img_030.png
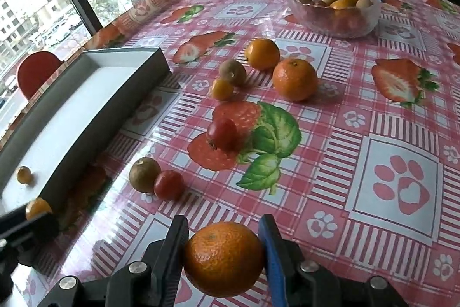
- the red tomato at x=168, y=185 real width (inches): 0.9
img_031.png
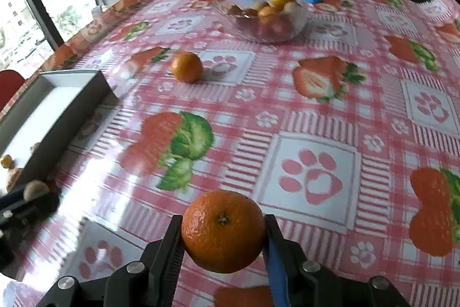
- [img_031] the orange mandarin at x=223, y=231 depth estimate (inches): 3.8
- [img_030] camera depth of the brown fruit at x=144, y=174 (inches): 6.6
